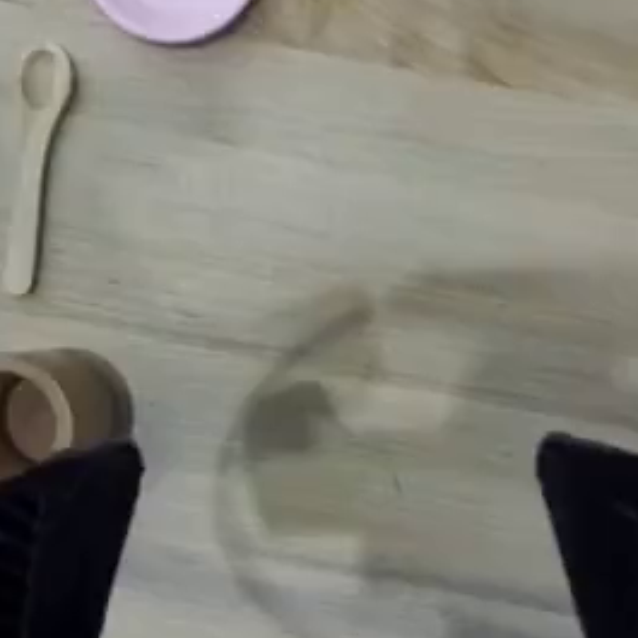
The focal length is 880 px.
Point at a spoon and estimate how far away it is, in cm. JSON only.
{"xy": [44, 104], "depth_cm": 38.9}
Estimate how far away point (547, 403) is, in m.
0.39
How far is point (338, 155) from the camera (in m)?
0.39
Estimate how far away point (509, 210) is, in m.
0.39
